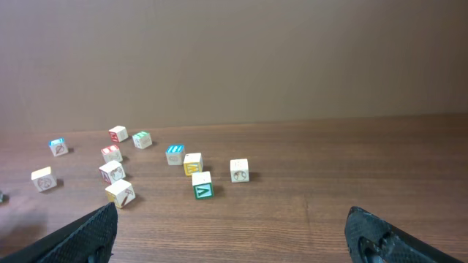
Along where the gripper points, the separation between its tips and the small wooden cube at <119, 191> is 223 mm.
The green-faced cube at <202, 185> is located 283 mm from the end effector's fingertips.
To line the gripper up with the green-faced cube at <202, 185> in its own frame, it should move 48 mm left and 159 mm down.
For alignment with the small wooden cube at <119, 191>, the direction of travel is left.
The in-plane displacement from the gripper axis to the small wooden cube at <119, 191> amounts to 177 mm left and 167 mm down.
